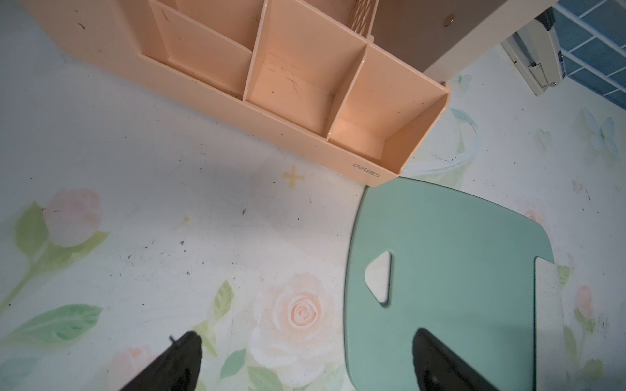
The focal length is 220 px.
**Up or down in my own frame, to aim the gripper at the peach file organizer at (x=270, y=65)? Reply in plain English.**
In the gripper frame, the vertical direction toward the peach file organizer at (x=270, y=65) is up.

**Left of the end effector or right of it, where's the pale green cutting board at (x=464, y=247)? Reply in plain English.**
Compared with the jaws, the pale green cutting board at (x=464, y=247) is off to the right.

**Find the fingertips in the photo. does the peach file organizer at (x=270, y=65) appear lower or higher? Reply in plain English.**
The peach file organizer at (x=270, y=65) is higher in the photo.

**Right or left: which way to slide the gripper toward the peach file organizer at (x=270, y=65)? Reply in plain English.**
To center on the peach file organizer at (x=270, y=65), the arm must translate left.

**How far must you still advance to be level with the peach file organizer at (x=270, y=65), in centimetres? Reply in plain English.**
The gripper's remaining advance to be level with the peach file organizer at (x=270, y=65) is 18.1 centimetres.

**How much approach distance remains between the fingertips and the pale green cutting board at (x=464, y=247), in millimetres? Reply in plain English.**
The forward offset of the pale green cutting board at (x=464, y=247) from the gripper's fingertips along the tool axis is 176 millimetres.

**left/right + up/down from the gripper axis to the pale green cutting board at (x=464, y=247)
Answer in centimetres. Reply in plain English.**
The in-plane displacement from the gripper axis to the pale green cutting board at (x=464, y=247) amounts to 21.0 centimetres to the right and 9.5 centimetres down.

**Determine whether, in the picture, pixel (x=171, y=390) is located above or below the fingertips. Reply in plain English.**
In the picture, pixel (x=171, y=390) is below the fingertips.

